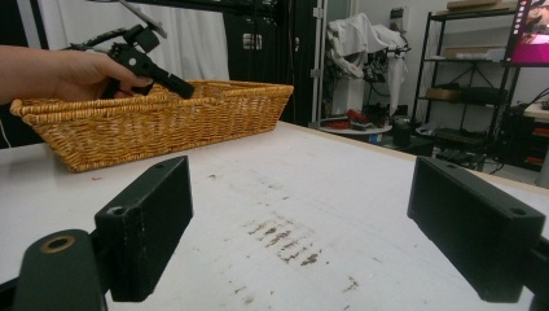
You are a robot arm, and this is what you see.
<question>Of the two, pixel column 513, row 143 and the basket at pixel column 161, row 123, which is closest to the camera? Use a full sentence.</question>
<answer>Looking at pixel column 513, row 143 and the basket at pixel column 161, row 123, the camera sits closer to the basket at pixel column 161, row 123.</answer>
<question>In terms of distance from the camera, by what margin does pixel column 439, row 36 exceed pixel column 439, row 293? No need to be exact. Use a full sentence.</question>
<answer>The difference in camera distance, pixel column 439, row 36 minus pixel column 439, row 293, is 8 feet.</answer>
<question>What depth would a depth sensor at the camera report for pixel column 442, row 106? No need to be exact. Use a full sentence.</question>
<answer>The range from the camera to pixel column 442, row 106 is 9 feet.</answer>
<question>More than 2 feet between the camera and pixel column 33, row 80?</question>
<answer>no</answer>
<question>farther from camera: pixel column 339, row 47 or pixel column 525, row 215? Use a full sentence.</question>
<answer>For pixel column 339, row 47 versus pixel column 525, row 215, the deeper object is pixel column 339, row 47.</answer>
